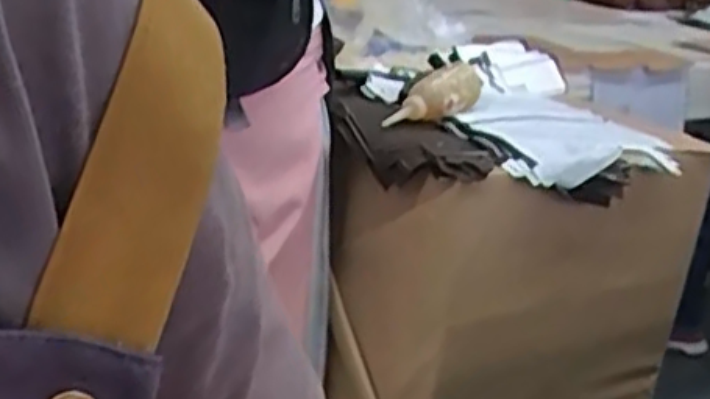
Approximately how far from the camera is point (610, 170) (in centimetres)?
103.2

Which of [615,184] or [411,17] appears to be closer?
[615,184]

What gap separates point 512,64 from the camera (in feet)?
4.656

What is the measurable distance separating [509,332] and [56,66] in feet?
3.497

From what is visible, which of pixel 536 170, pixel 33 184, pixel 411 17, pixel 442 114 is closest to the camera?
pixel 33 184

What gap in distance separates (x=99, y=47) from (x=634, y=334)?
114.9 cm

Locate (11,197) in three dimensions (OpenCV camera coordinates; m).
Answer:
(-0.078, 0.000, 0.202)

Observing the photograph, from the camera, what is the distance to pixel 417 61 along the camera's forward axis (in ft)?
4.490

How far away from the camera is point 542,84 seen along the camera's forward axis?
140.5 cm

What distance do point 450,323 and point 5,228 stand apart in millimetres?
879

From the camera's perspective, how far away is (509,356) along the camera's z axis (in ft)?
3.954

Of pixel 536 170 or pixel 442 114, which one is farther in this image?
pixel 442 114

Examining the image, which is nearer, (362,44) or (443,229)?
(443,229)

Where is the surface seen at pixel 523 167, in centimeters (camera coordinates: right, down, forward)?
(19.0, -3.6, 99.1)

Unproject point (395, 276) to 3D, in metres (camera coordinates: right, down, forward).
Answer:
(0.050, 0.095, 1.081)

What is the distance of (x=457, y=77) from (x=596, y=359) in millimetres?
475

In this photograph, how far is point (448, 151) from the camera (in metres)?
1.013

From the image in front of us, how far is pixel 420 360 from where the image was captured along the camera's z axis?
106.8 cm

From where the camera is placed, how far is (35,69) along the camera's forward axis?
0.674 feet

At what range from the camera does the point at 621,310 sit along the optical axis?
1221mm

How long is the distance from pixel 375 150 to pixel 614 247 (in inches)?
14.39

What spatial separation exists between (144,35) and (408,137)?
0.819m

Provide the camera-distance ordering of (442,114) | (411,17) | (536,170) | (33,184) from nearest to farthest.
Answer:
(33,184)
(536,170)
(442,114)
(411,17)
